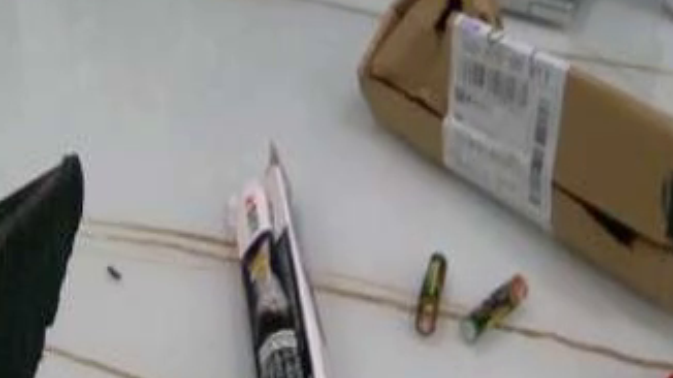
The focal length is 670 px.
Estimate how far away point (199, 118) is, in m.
0.475
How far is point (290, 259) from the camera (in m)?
0.322
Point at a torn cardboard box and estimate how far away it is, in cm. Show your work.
Position in the image: (560, 145)
Edges: (508, 205), (607, 87)
Size in pixels = sqrt((607 - 508)^2 + (205 - 87)^2) = 154 px
Physical size ≈ 8.1 cm
Distance = focal length * physical size / size in pixels = 670 * 8.1 / 154 = 35.2 cm
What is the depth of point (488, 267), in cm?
36.6
